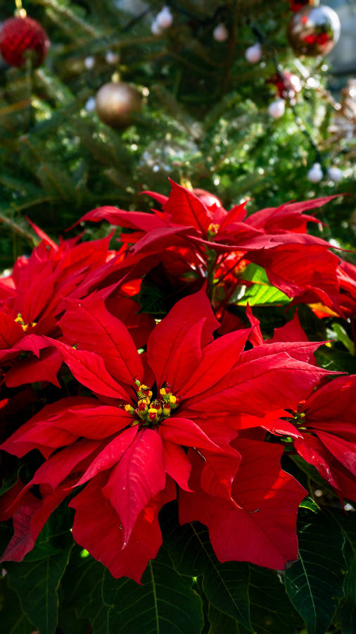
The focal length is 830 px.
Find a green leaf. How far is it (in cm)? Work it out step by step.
Pixel: (208, 566)
Edges: (167, 520), (250, 630)
Apparent size = √((250 - 167)² + (630 - 520)²) = 138 px
Actual size ≈ 11.1 cm
Distance from the camera = focal length · actual size / apparent size = 830 · 11.1 / 138 = 66.8 cm
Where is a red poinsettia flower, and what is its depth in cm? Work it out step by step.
Pixel: (231, 240)
Edges: (85, 215), (336, 263)
Apparent size = √((336 - 85)² + (263 - 215)²) = 256 px
Actual size ≈ 23.2 cm
Distance from the camera = focal length · actual size / apparent size = 830 · 23.2 / 256 = 75.2 cm
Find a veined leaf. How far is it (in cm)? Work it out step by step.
Pixel: (260, 289)
Edges: (243, 273), (287, 303)
Apparent size = √((287 - 243)² + (303 - 273)²) = 53 px
Actual size ≈ 5.2 cm
Distance from the camera = focal length · actual size / apparent size = 830 · 5.2 / 53 = 81.4 cm
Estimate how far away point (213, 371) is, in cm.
66.1
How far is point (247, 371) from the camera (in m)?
0.643
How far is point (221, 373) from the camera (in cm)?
65.5
